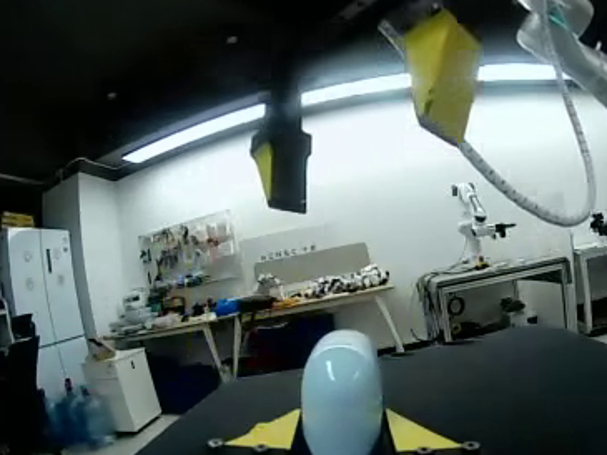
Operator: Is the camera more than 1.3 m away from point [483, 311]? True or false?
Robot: True
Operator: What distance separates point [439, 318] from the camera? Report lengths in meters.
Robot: 2.21
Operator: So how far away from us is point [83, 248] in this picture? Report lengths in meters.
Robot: 3.14
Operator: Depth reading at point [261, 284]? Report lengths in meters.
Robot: 3.13
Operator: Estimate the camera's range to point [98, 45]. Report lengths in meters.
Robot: 2.62
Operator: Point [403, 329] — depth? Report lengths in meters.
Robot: 2.84
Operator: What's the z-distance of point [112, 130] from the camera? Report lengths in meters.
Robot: 3.39
